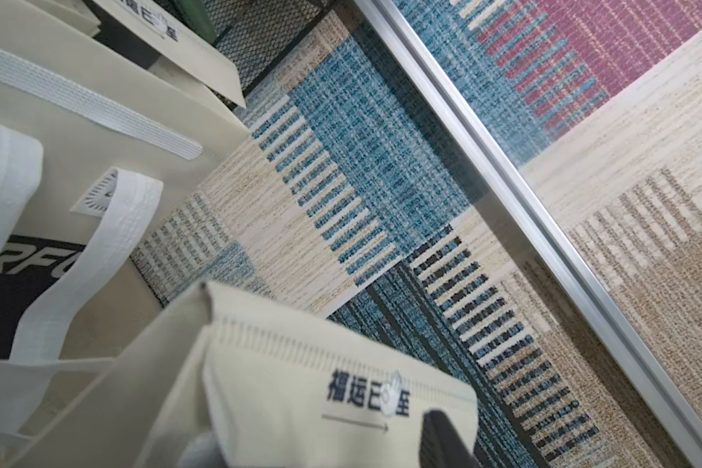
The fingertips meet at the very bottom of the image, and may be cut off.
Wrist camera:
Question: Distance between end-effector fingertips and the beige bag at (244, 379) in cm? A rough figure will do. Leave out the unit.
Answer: 4

